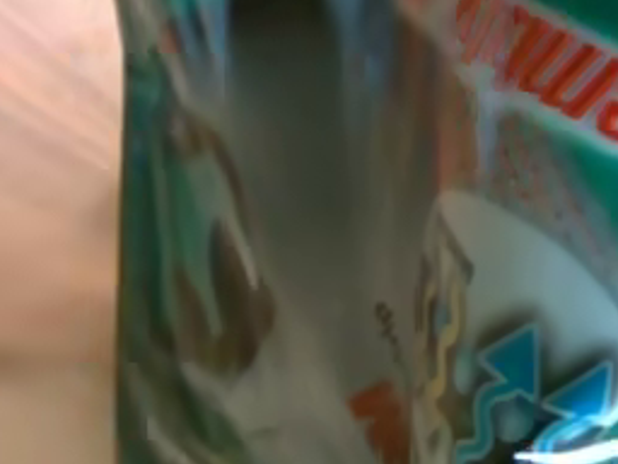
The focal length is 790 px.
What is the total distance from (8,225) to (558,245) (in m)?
0.485

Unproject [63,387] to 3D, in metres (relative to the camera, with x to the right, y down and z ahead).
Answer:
(-0.247, 0.162, 0.862)

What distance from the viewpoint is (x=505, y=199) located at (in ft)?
0.231

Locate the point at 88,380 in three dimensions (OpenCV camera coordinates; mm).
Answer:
(-237, 165, 916)

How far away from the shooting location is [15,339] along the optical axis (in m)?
0.739

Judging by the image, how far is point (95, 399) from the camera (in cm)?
92.2

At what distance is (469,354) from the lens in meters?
0.073

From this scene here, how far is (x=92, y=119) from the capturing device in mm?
407

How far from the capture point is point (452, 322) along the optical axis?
75 mm

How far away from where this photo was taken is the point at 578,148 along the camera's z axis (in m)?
0.066

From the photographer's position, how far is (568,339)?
0.068 metres

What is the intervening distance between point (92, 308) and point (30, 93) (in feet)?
1.144

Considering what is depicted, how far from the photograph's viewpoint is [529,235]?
69 millimetres

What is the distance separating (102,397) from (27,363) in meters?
0.143

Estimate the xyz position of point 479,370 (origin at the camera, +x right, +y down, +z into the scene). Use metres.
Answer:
(0.016, 0.013, 0.073)
